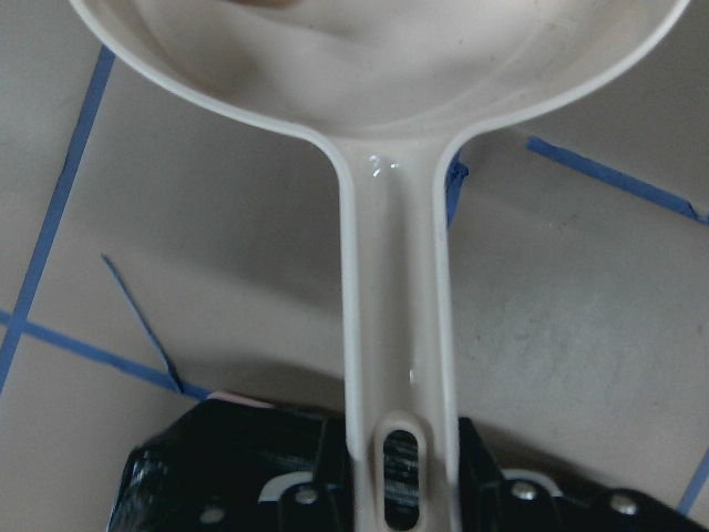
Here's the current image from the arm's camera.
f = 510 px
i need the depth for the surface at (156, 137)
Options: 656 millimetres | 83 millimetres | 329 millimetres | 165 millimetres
329 millimetres
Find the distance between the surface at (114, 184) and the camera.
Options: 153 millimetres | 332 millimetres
332 millimetres
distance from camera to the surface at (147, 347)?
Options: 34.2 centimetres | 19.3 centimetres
34.2 centimetres
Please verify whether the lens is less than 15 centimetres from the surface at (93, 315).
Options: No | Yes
No
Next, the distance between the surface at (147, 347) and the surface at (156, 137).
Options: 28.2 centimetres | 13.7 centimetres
13.7 centimetres
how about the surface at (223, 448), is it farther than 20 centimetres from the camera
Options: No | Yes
Yes
